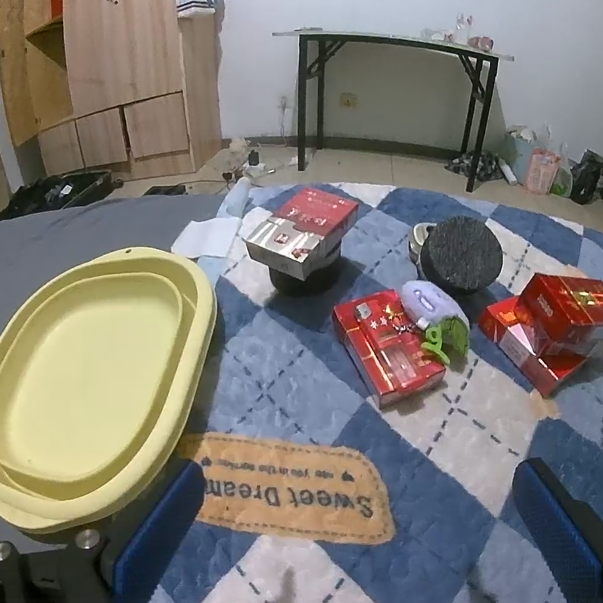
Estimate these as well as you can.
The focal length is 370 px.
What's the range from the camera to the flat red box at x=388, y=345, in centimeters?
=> roughly 28 cm
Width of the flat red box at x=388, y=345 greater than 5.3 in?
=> no
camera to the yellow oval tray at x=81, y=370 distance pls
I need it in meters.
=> roughly 0.27 m
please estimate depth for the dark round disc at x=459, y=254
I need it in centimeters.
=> roughly 29 cm
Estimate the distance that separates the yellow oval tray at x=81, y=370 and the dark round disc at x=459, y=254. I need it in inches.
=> roughly 14 in
